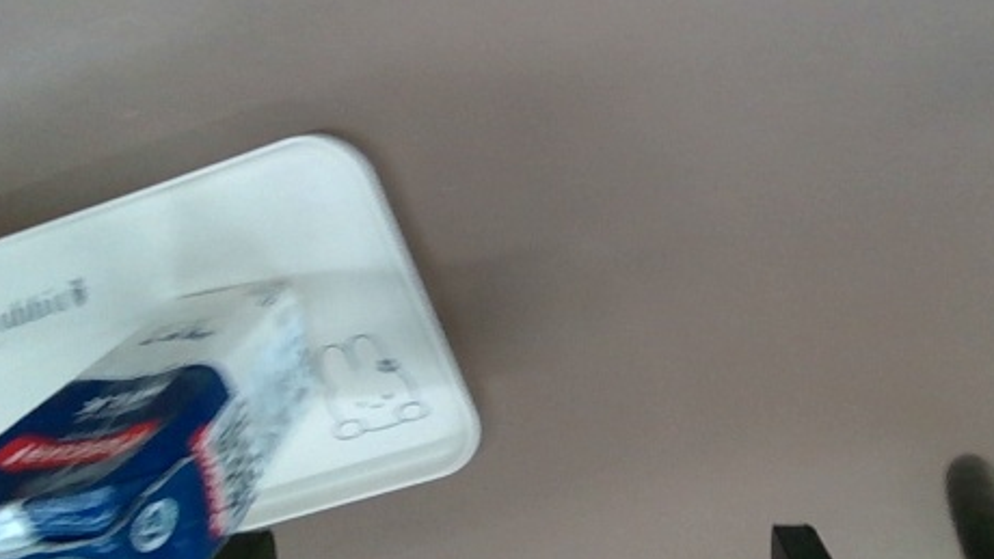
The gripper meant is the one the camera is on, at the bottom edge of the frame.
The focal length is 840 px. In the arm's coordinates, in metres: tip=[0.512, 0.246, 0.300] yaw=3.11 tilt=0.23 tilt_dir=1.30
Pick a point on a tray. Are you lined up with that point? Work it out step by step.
Tray: pixel (208, 257)
Where the gripper would land: (583, 159)
Offset right in the picture ≈ -0.208 m
Offset up in the picture ≈ -0.052 m
Picture right, in the arm's axes = (cos(yaw), sin(yaw)) = (cos(3.11), sin(3.11)) = (-1.000, 0.032)
Picture up, in the arm's axes = (-sin(yaw), cos(yaw)) = (-0.032, -1.000)
Move = offset right · picture right + offset up · picture up = -0.208 · (-1.000, 0.032) + (-0.052) · (-0.032, -1.000) = (0.210, 0.045) m
Goal = tip + move = (0.512, 0.246) + (0.210, 0.045) = (0.722, 0.291) m
Distance to move = √(0.210² + 0.045²) = 0.215 m
Lined up (within 0.02 m)? 0.215 ≥ 0.02, so no
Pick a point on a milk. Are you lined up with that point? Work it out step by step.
Milk: pixel (111, 493)
Where the gripper would land: (583, 159)
Offset right in the picture ≈ -0.158 m
Offset up in the picture ≈ -0.067 m
Picture right, in the arm's axes = (cos(yaw), sin(yaw)) = (cos(3.11), sin(3.11)) = (-1.000, 0.032)
Picture up, in the arm's axes = (-sin(yaw), cos(yaw)) = (-0.032, -1.000)
Move = offset right · picture right + offset up · picture up = -0.158 · (-1.000, 0.032) + (-0.067) · (-0.032, -1.000) = (0.160, 0.062) m
Goal = tip + move = (0.512, 0.246) + (0.160, 0.062) = (0.672, 0.308) m
Distance to move = √(0.160² + 0.062²) = 0.172 m
Lined up (within 0.02 m)? 0.172 ≥ 0.02, so no
